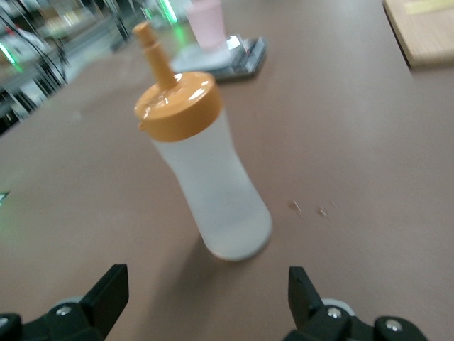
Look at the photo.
Straight-line range from the fingertips to the bottle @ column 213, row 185: 5.1 cm.
